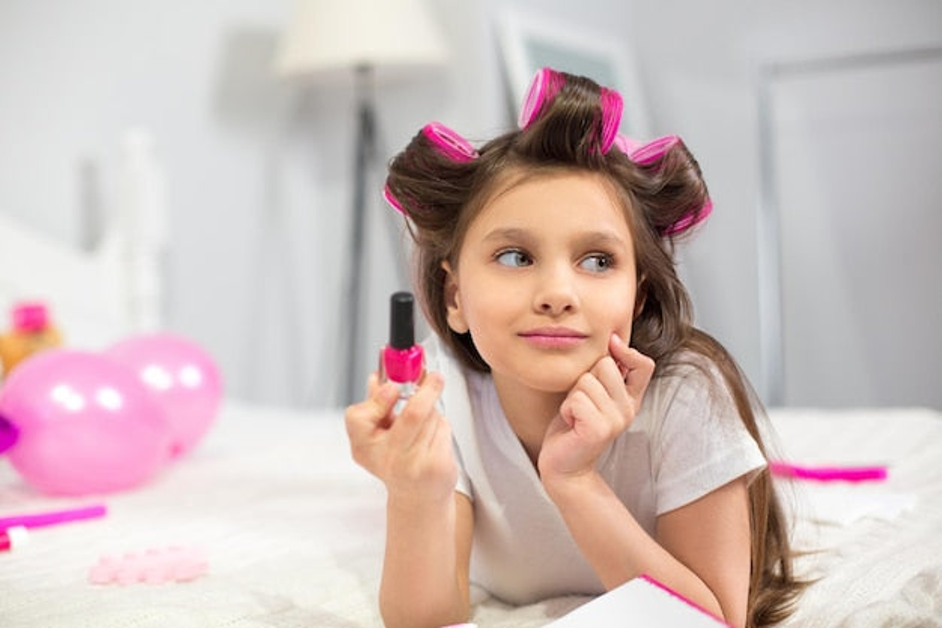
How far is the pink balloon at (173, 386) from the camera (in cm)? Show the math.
Edge pixels: (123, 340), (193, 447)
Physical size: about 19.9 cm
Apparent size = sqrt((193 - 123)^2 + (447 - 340)^2) = 128 px
Focal length: about 1040 px
Depth = focal length * physical size / apparent size = 1040 * 19.9 / 128 = 161.7 cm
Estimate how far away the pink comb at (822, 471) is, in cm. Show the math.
Edge pixels: (771, 470), (887, 475)
Physical size: about 14.9 cm
Apparent size = sqrt((887 - 771)^2 + (475 - 470)^2) = 116 px
Depth = focal length * physical size / apparent size = 1040 * 14.9 / 116 = 133.6 cm
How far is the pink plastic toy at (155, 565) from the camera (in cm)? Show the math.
Edge pixels: (89, 571), (208, 561)
Physical size: about 11.9 cm
Apparent size = sqrt((208 - 89)^2 + (571 - 561)^2) = 119 px
Depth = focal length * physical size / apparent size = 1040 * 11.9 / 119 = 104.0 cm
